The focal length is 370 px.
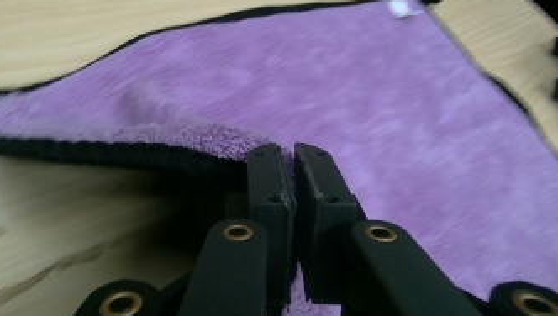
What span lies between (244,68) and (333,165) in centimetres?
14.9

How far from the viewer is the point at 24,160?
0.498 ft

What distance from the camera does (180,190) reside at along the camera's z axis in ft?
0.576

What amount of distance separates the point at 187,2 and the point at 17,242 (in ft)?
0.588

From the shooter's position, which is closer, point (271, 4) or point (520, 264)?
point (520, 264)

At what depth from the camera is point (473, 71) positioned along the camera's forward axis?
1.127ft

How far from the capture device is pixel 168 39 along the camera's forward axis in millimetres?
214

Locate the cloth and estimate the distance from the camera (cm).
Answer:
(335, 89), 25.3 cm

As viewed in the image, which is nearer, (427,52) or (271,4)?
(271,4)

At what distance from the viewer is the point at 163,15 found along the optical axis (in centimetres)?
22.8

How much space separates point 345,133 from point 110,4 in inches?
6.55

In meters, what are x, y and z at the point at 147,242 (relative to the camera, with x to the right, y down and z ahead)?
(-0.058, 0.037, 0.158)

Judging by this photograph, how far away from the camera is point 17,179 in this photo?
14.8cm

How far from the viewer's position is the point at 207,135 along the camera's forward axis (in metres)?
0.128

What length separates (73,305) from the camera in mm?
136

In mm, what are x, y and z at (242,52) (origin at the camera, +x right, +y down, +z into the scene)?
(-24, -68, 235)

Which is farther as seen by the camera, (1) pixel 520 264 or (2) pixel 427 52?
(2) pixel 427 52

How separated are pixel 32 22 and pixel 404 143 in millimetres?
237
